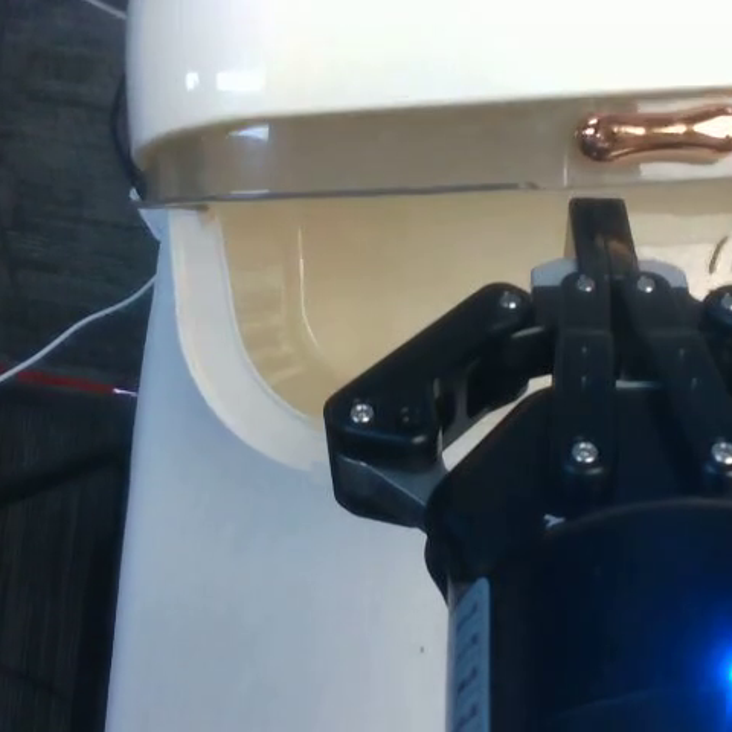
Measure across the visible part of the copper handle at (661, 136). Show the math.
True span ≈ 1.0 cm
Endpoints: (660, 113), (663, 152)
Span in pixels = sqrt((663 - 660)^2 + (152 - 113)^2) = 39 px
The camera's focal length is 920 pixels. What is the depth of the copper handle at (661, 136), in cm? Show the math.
Depth = focal length * true span / span in pixels = 920 * 1.0 / 39 = 23.6 cm
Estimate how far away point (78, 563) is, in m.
1.38
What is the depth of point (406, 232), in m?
0.53
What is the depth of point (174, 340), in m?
0.54
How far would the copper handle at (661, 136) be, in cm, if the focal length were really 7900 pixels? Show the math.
Depth = focal length * true span / span in pixels = 7900 * 1.0 / 39 = 202.6 cm
